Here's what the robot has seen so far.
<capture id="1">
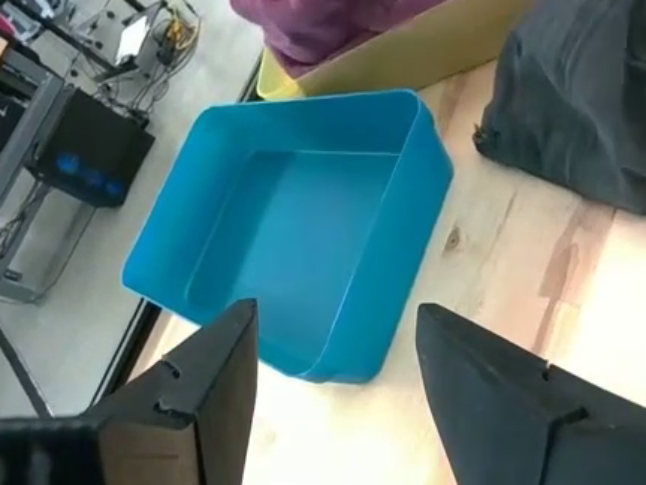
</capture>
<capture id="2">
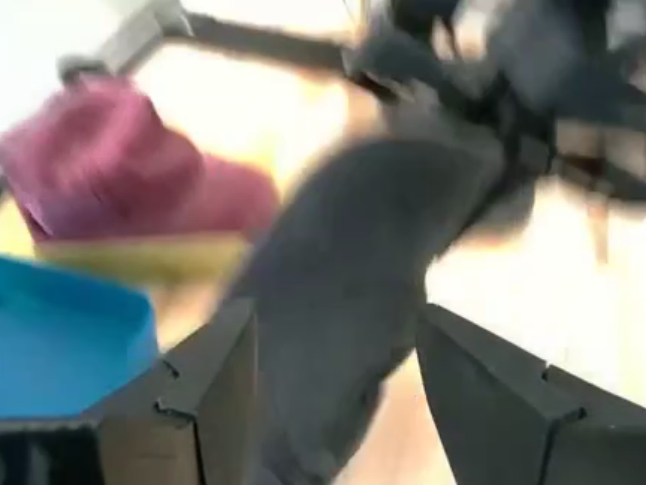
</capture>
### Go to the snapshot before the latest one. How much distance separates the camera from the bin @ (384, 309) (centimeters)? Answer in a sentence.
The camera sees the bin @ (384, 309) at a depth of 29.0cm.

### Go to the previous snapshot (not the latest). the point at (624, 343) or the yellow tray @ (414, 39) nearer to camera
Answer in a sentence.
Out of the point at (624, 343) and the yellow tray @ (414, 39), closest to the camera is the point at (624, 343).

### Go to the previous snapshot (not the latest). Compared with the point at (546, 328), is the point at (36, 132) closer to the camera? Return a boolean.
False

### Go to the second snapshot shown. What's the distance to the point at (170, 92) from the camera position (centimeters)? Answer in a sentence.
The camera depth at the point at (170, 92) is 62.5cm.

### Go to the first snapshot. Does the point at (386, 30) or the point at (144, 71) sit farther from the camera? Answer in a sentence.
Of the point at (386, 30) and the point at (144, 71), the camera is farther from the point at (144, 71).

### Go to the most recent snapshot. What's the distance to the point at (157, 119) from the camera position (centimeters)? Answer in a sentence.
The camera depth at the point at (157, 119) is 41.1cm.

